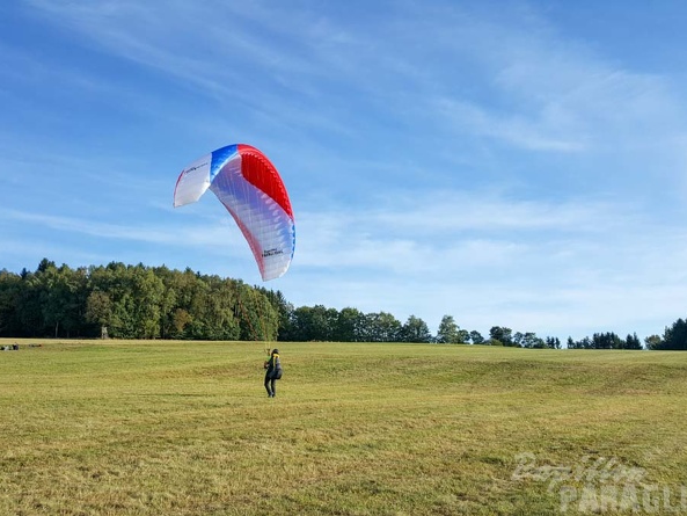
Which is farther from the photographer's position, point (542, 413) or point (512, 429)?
point (542, 413)

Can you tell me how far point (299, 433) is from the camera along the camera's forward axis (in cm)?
1324

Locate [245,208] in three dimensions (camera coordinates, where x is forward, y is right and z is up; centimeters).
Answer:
(2188, -369, 186)

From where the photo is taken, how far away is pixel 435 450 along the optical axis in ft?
38.9

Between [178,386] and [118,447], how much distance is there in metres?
12.4

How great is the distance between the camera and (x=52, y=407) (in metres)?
16.3

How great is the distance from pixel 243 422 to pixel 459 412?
21.6 ft

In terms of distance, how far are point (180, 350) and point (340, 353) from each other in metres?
12.6

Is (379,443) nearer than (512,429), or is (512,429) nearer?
(379,443)

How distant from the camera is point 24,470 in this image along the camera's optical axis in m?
9.35

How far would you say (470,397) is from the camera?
888 inches

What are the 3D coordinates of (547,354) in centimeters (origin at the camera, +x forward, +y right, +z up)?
(4757, 1585, -752)

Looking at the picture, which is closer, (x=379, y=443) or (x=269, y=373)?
(x=379, y=443)

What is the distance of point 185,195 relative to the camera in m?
17.8

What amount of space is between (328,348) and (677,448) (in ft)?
131

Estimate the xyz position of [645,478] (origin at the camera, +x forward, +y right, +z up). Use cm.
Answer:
(1022, 499, -365)

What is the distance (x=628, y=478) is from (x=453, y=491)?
3.32m

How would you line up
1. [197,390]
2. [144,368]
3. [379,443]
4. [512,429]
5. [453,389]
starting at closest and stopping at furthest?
[379,443] → [512,429] → [197,390] → [453,389] → [144,368]

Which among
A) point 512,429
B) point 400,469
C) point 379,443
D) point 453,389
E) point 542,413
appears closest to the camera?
point 400,469

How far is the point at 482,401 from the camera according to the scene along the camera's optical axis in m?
20.9

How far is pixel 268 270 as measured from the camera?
2165cm

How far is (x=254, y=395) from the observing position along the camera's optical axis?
20.8m

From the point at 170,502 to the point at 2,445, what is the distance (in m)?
5.40
